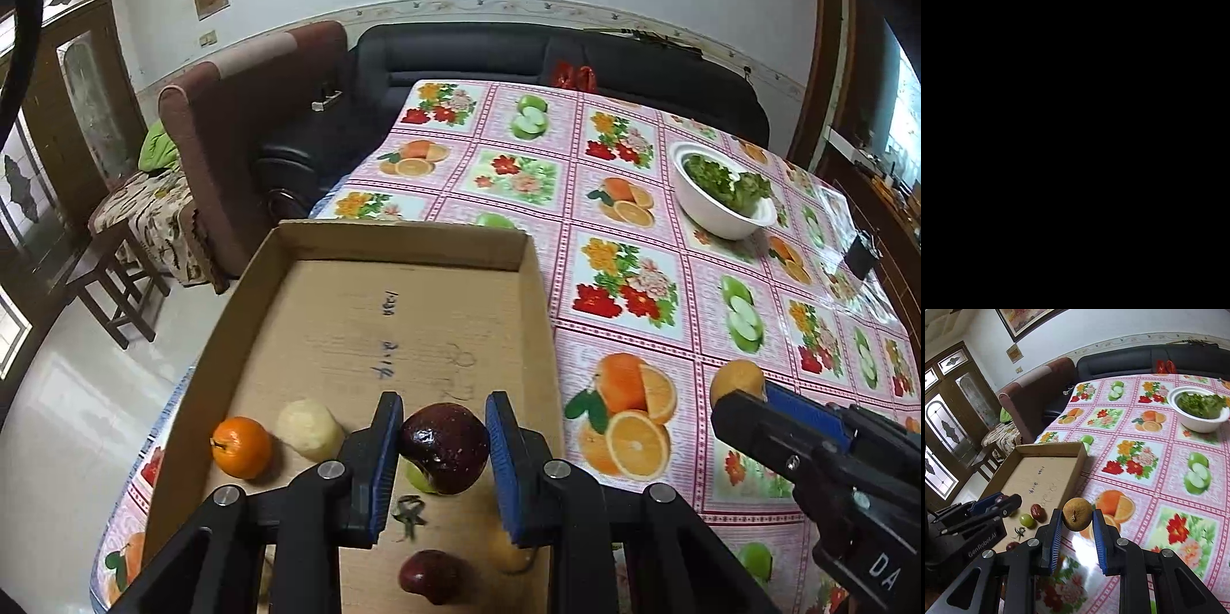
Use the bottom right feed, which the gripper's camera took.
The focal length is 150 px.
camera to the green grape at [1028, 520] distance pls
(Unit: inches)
approximately 8.9in
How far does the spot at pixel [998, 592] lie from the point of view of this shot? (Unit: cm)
approximately 4.2cm
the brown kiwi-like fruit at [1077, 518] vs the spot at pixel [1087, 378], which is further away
the spot at pixel [1087, 378]
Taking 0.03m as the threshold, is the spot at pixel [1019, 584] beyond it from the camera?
yes
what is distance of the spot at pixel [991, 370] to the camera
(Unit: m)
approximately 2.330m
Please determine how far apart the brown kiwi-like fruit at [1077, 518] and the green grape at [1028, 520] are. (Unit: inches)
approximately 6.0in
